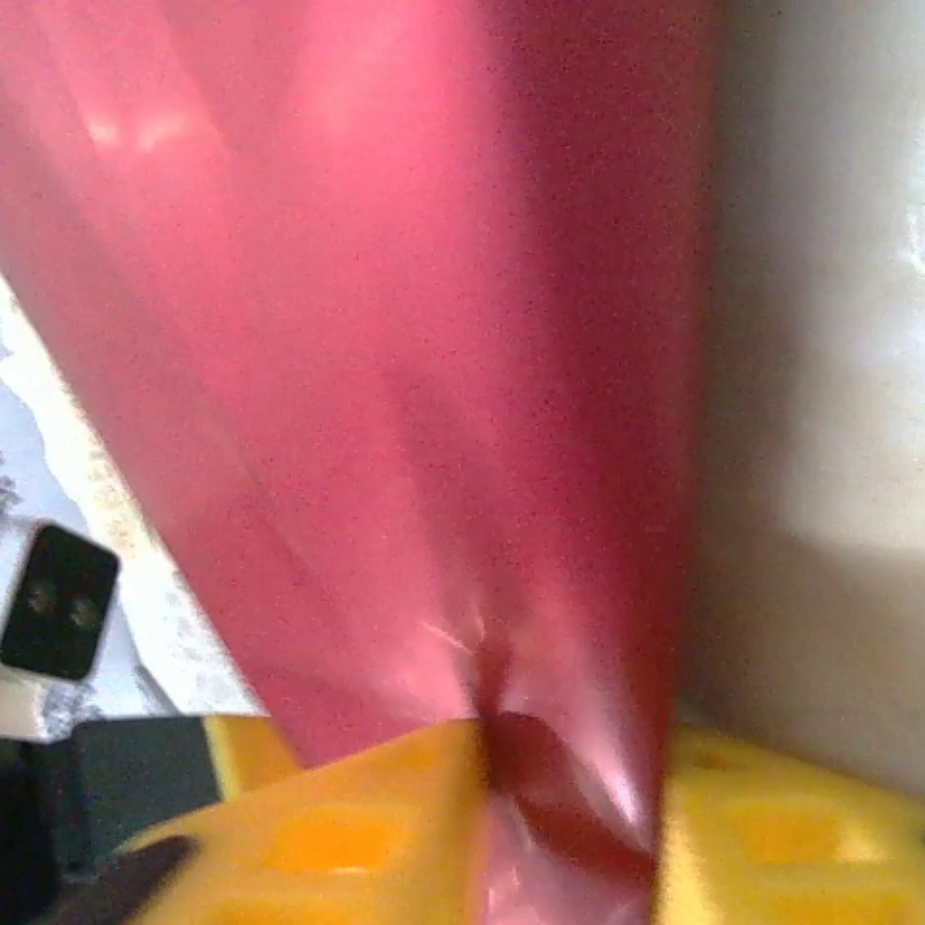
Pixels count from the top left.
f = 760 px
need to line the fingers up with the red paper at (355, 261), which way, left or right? Left
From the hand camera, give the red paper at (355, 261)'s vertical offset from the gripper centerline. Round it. Up 0.06m
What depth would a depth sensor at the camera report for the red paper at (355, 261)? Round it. About 0.09m
